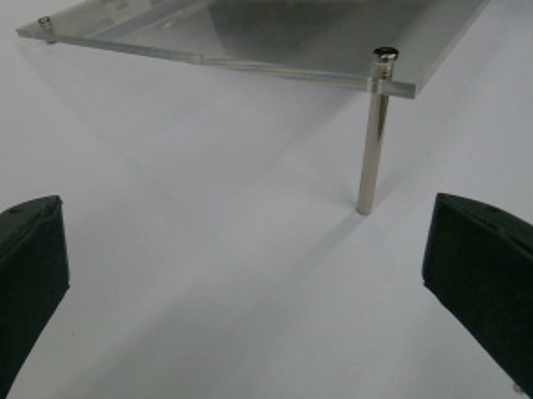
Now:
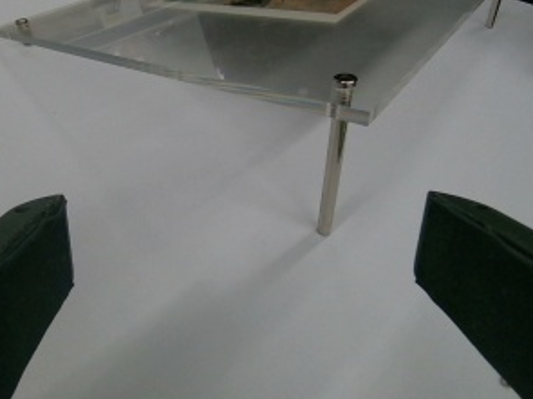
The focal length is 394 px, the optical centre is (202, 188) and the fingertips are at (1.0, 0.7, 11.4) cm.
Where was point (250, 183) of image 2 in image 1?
[285, 166]
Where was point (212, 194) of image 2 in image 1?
[248, 178]
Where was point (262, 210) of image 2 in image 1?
[300, 192]
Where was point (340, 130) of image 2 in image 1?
[381, 106]
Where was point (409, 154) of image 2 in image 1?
[447, 128]
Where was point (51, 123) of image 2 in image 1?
[82, 118]
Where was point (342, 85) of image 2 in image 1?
[382, 60]
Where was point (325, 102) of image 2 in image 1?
[366, 77]
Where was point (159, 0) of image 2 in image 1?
out of view
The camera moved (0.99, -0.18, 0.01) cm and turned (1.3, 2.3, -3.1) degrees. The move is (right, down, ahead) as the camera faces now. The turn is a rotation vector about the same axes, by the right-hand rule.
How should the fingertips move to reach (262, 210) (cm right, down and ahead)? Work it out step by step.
Match in image 1: (300, 192)
Lens distortion: small
With the camera's turn undone = (300, 192) rotated by (-1.3, -2.3, 3.1) degrees = (283, 206)
Shift in x = 283 - 262 = 21 px
Pixels from centre = 283 - 202 = 81 px
Depth = (focal length * move right - pixels from centre * move ahead) / shift = (394 * 0.99 - 81 * 0.01) / 21 = (390.06 - 0.81) / 21 = 389.25 / 21 = 18.5 cm
Right of the camera = (x - centre x) * depth / focal length = (262 - 202) * 18.5 / 394 = 2.8 cm
Down from the camera = (y - centre y) * depth / focal length = (210 - 188) * 18.5 / 394 = 1.0 cm
Offset = (right, down, depth) - fingertips = (2.8, 1.0, 18.5) - (1.0, 0.7, 11.4) = (1.8, 0.3, 7.1) cm
Is that point where the fingertips would close? no
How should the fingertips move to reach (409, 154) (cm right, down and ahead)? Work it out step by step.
Match in image 1: (447, 128)
Lens distortion: small, but there's too little parallax to triangulate reliably
Depth by eye ≈ 21.0 cm
Right of the camera = (x - centre x) * depth / focal length = (409 - 202) * 21.0 / 394 = 11.0 cm
Down from the camera = (y - centre y) * depth / focal length = (154 - 188) * 21.0 / 394 = -1.8 cm
Offset = (right, down, depth) - fingertips = (11.0, -1.8, 21.0) - (1.0, 0.7, 11.4) = (10.0, -2.5, 9.6) cm
Is that point where the fingertips would close? no
